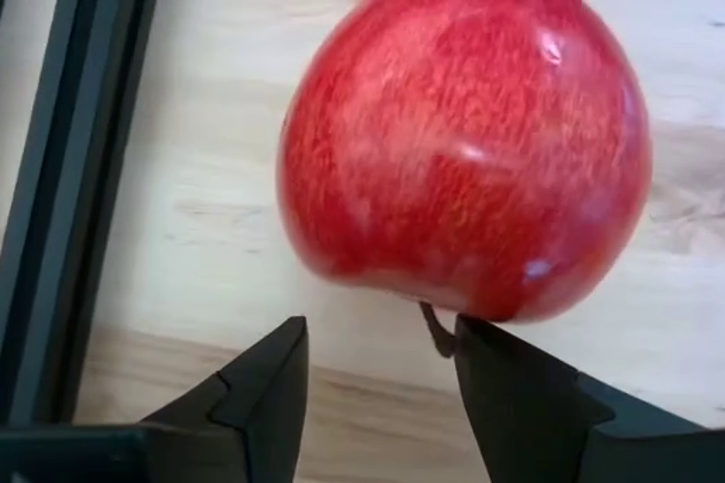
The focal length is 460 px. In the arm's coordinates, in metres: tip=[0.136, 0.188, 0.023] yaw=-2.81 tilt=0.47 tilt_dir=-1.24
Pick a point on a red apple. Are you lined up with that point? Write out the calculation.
Red apple: at (468, 148)
Going straight down, the gripper lands at: (370, 331)
Error right in the picture ≈ 0.012 m
Error up in the picture ≈ 0.033 m
Picture right, in the arm's axes = (cos(yaw), sin(yaw)) = (cos(-2.81), sin(-2.81)) = (-0.946, -0.326)
Picture up, in the arm's axes = (-sin(yaw), cos(yaw)) = (0.326, -0.946)
Move = error right × picture right + error up × picture up = 0.012 × (-0.946, -0.326) + 0.033 × (0.326, -0.946) = (-0.001, -0.035) m
Target = tip + move = (0.136, 0.188) + (-0.001, -0.035) = (0.135, 0.153) m
Length of the move = √((-0.001)² + (-0.035)²) = 0.035 m
Lined up (within 0.02 m)? 0.035 ≥ 0.02, so no
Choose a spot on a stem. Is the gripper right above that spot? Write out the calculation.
Stem: at (437, 330)
Going straight down, the gripper lands at: (370, 331)
Error right in the picture ≈ 0.021 m
Error up in the picture ≈ 0.000 m
Picture right, in the arm's axes = (cos(yaw), sin(yaw)) = (cos(-2.81), sin(-2.81)) = (-0.946, -0.326)
Picture up, in the arm's axes = (-sin(yaw), cos(yaw)) = (0.326, -0.946)
Move = error right × picture right + error up × picture up = 0.021 × (-0.946, -0.326) + 0.000 × (0.326, -0.946) = (-0.020, -0.007) m
Target = tip + move = (0.136, 0.188) + (-0.020, -0.007) = (0.116, 0.181) m
Length of the move = √((-0.020)² + (-0.007)²) = 0.021 m
Lined up (within 0.02 m)? 0.021 ≥ 0.02, so no
